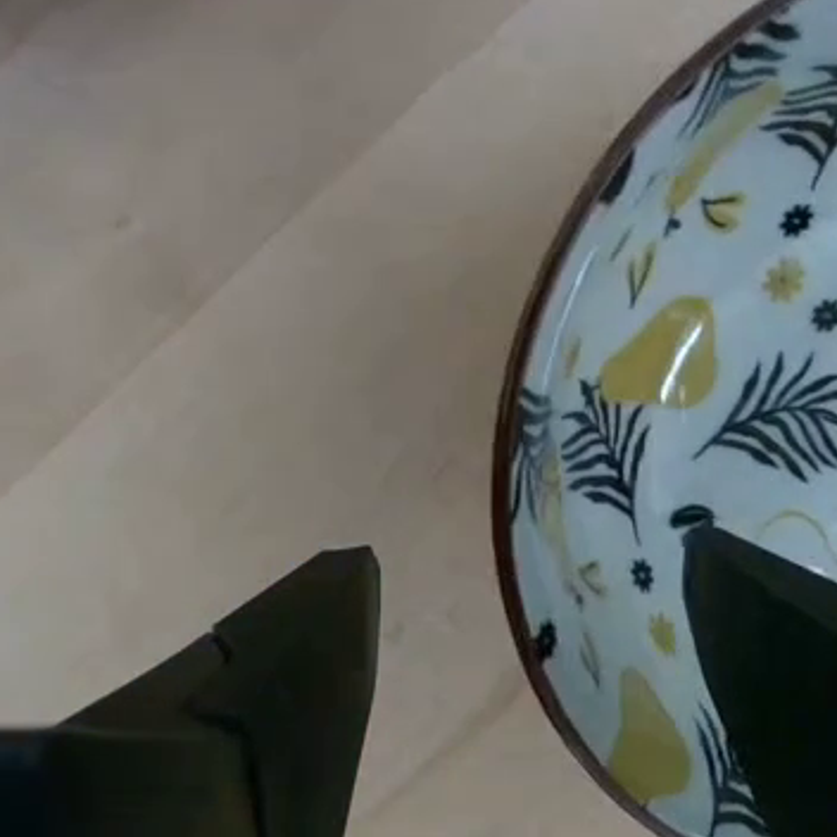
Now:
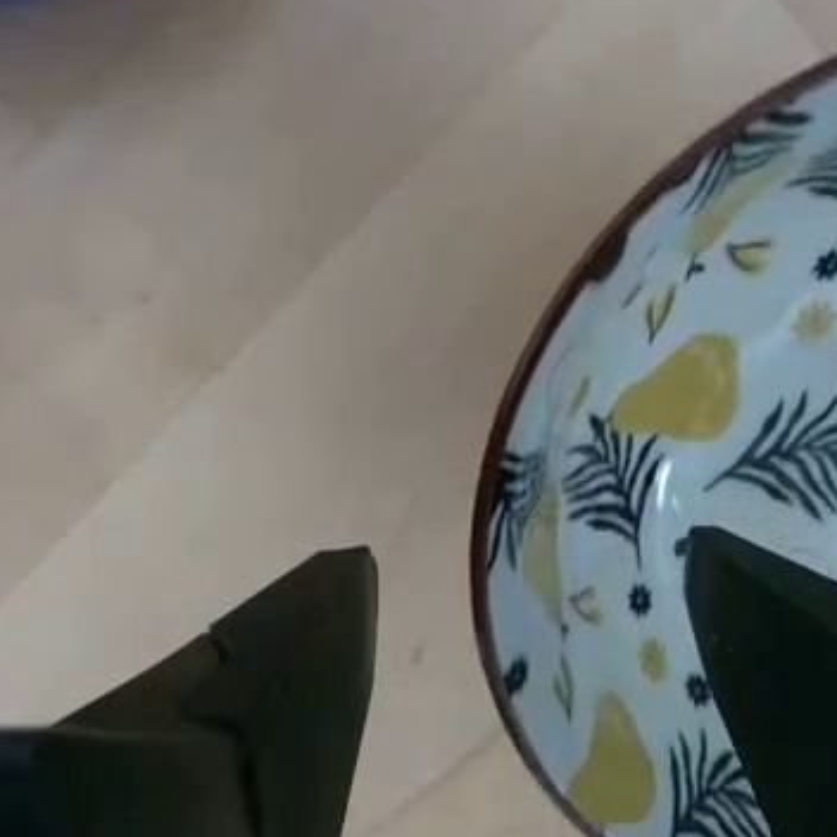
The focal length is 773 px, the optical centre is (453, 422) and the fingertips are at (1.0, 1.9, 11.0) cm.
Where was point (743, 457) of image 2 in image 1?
[726, 423]
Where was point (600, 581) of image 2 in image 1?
[603, 555]
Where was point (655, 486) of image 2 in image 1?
[645, 455]
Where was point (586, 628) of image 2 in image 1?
[596, 601]
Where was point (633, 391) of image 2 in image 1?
[617, 358]
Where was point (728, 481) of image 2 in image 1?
[715, 448]
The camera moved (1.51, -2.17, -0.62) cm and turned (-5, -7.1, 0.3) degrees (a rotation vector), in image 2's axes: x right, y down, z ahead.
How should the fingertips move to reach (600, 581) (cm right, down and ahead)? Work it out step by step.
In image 1: (603, 555)
Lens distortion: small
Corrected for the turn = (603, 555) rotated by (5, 7.1, -0.3) degrees = (704, 488)
Shift in x = 704 - 600 = 104 px
Pixels from centre = 704 - 453 = 251 px
Depth = (focal length × move right - pixels from centre × move ahead) / shift = (773 × 1.51 - 251 × (-0.62)) / 104 = (1167.23 - (-155.62)) / 104 = 1322.85 / 104 = 12.7 cm
Right of the camera = (x - centre x) × depth / focal length = (600 - 453) × 12.7 / 773 = 2.4 cm
Down from the camera = (y - centre y) × depth / focal length = (581 - 422) × 12.7 / 773 = 2.6 cm
Offset = (right, down, depth) - fingertips = (2.4, 2.6, 12.7) - (1.0, 1.9, 11.0) = (1.4, 0.7, 1.7) cm
Between the fingers? maybe
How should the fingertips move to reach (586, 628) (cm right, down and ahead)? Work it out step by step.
In image 1: (596, 601)
Lens distortion: small
Corrected for the turn = (596, 601) rotated by (5, 7.1, -0.3) degrees = (696, 535)
Shift in x = 696 - 586 = 110 px
Pixels from centre = 696 - 453 = 243 px
Depth = (focal length × move right - pixels from centre × move ahead) / shift = (773 × 1.51 - 243 × (-0.62)) / 110 = (1167.23 - (-150.66)) / 110 = 1317.89 / 110 = 12.0 cm
Right of the camera = (x - centre x) × depth / focal length = (586 - 453) × 12.0 / 773 = 2.1 cm
Down from the camera = (y - centre y) × depth / focal length = (628 - 422) × 12.0 / 773 = 3.2 cm
Offset = (right, down, depth) - fingertips = (2.1, 3.2, 12.0) - (1.0, 1.9, 11.0) = (1.1, 1.3, 1.0) cm
Between the fingers? maybe
